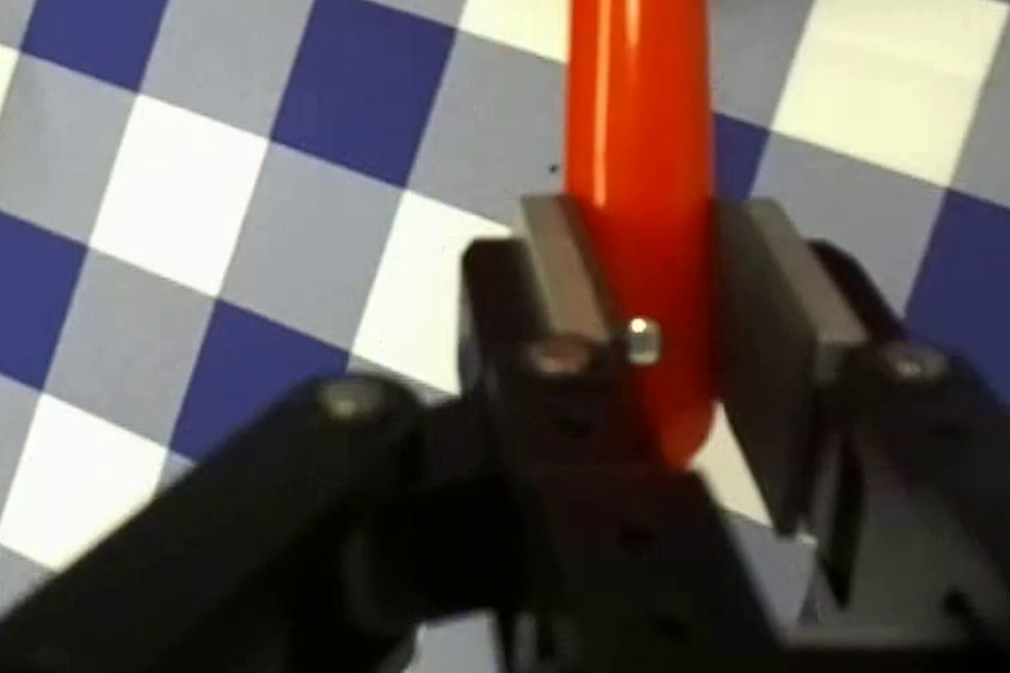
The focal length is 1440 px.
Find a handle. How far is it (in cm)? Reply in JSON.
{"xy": [637, 134], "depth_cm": 17.0}
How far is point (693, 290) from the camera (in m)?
0.17
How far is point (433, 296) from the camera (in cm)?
36.6
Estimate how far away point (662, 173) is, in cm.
16.9
